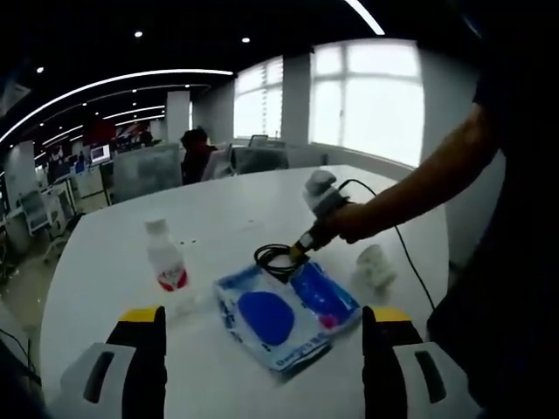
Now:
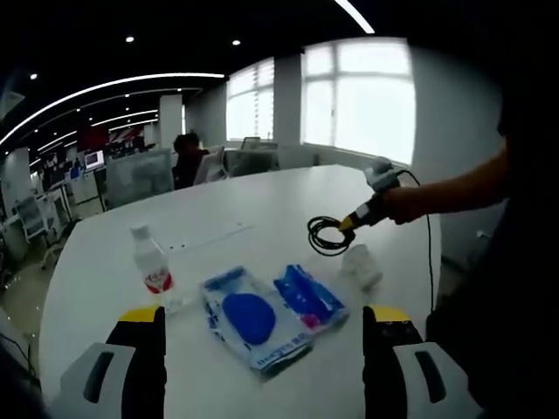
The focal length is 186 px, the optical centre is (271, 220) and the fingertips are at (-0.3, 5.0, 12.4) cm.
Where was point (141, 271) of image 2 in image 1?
[153, 268]
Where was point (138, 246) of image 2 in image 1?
[153, 241]
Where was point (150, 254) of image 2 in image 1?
[165, 249]
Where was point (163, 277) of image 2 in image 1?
[178, 273]
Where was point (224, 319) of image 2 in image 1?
[240, 318]
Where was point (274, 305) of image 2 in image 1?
[292, 304]
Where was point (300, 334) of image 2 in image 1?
[319, 334]
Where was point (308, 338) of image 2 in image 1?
[326, 338]
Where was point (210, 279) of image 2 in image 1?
[225, 277]
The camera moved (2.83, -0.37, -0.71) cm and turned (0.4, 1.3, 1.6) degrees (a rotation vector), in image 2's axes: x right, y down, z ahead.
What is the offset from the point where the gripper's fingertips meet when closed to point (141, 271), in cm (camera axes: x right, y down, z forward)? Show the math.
Match in image 1: (153, 268)
Lens distortion: too large to triangulate
Estimated depth ≈ 22.2 cm
Right of the camera ≈ -19.8 cm
Down from the camera ≈ 7.8 cm
From the fingertips = (right, down, depth) - fingertips = (-19.8, 7.8, 22.2) - (-0.3, 5.0, 12.4) = (-19.5, 2.8, 9.8) cm
Between the fingers? no
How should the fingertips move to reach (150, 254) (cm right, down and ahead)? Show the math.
Match in image 1: (165, 249)
Lens distortion: too large to triangulate
Estimated depth ≈ 22.8 cm
Right of the camera ≈ -17.8 cm
Down from the camera ≈ 5.0 cm
From the fingertips = (right, down, depth) - fingertips = (-17.8, 5.0, 22.8) - (-0.3, 5.0, 12.4) = (-17.5, 0.0, 10.4) cm
Between the fingers? no
